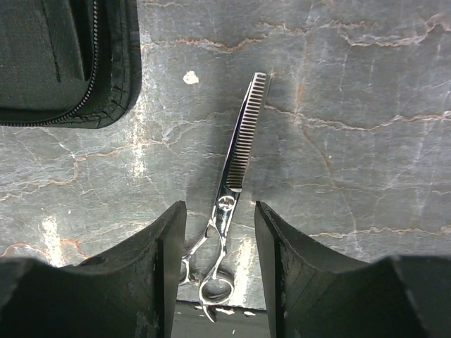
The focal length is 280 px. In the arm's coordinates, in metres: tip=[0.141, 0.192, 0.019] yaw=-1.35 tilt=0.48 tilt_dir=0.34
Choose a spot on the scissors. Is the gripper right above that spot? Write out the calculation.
Scissors: pixel (238, 154)
Where the gripper would land: (221, 200)
Offset right in the image ≈ 0.009 m
Offset up in the image ≈ 0.029 m
Image right, in the arm's axes = (cos(yaw), sin(yaw)) = (cos(-1.35), sin(-1.35)) = (0.219, -0.976)
Image up, in the arm's axes = (-sin(yaw), cos(yaw)) = (0.976, 0.219)
Move = offset right × image right + offset up × image up = 0.009 × (0.219, -0.976) + 0.029 × (0.976, 0.219) = (0.030, -0.002) m
New position = tip + move = (0.141, 0.192) + (0.030, -0.002) = (0.171, 0.190) m
Distance to move = √(0.030² + (-0.002)²) = 0.030 m
Lined up (within 0.02 m)? 0.030 ≥ 0.02, so no
